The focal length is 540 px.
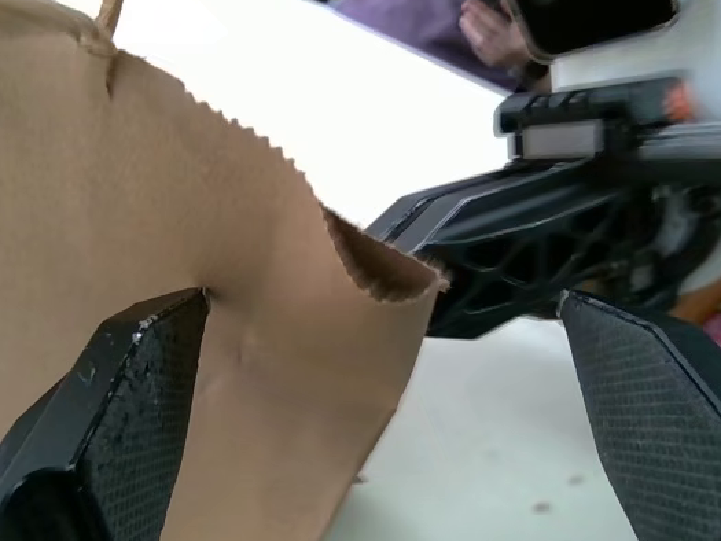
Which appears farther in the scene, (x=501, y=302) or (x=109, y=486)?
(x=501, y=302)

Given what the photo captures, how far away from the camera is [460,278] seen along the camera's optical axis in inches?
3.74

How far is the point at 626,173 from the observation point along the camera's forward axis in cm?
12.1

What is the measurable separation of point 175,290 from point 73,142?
1.21 inches

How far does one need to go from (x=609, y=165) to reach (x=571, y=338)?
4.5 cm

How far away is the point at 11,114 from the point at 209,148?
0.034 m

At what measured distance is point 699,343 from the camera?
0.073 m

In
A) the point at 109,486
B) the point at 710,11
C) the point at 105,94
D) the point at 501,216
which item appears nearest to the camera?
the point at 109,486

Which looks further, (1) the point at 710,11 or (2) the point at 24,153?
(1) the point at 710,11

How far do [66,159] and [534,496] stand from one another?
0.710 feet

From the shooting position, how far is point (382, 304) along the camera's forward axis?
88mm

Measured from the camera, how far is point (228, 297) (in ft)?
0.323

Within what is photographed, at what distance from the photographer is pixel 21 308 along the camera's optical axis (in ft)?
0.327

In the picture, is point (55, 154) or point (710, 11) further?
point (710, 11)

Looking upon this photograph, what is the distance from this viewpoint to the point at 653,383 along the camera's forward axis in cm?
7.5

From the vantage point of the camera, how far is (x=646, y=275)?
0.434 feet

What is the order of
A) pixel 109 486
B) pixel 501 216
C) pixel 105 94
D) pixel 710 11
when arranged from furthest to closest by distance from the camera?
1. pixel 710 11
2. pixel 501 216
3. pixel 105 94
4. pixel 109 486

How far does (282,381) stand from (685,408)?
67 millimetres

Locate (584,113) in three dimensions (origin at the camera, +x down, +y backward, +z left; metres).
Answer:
(-0.036, -0.124, -0.050)

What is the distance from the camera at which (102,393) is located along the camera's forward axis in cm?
6.2

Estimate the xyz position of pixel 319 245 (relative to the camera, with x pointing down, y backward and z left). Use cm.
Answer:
(-0.4, -8.7, 0.7)

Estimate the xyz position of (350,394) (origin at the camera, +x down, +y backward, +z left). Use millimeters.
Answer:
(24, -104, 2)
